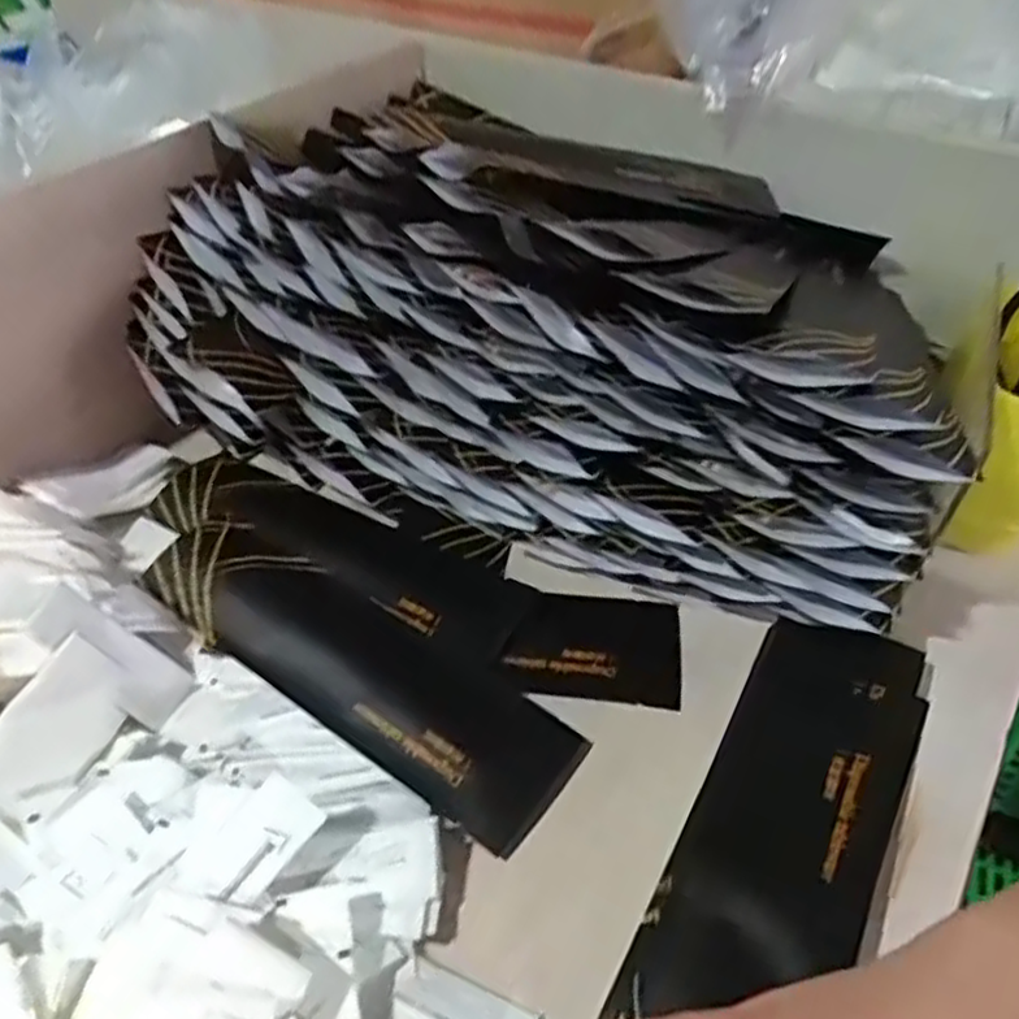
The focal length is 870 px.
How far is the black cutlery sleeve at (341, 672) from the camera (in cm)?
49.3
